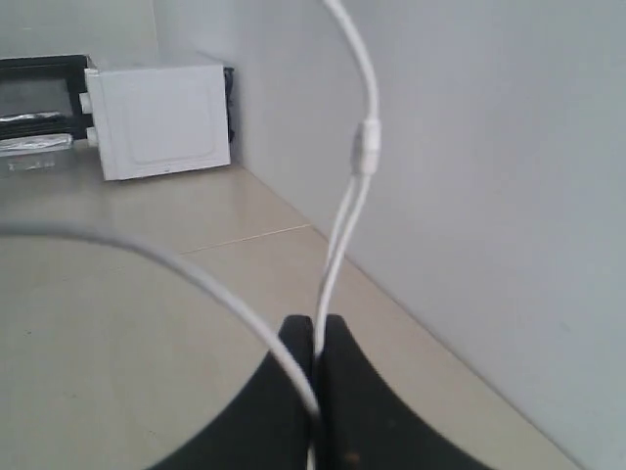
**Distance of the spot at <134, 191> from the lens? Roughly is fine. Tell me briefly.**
Depth: 111 cm.

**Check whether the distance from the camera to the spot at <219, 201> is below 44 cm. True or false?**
false

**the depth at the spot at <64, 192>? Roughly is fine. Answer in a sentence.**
That's 111 cm.

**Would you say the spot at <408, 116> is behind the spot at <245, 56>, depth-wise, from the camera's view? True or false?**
false

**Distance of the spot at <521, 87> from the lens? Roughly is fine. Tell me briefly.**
Somewhere near 46 cm.

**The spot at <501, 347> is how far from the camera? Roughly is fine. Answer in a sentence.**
The depth is 55 cm.

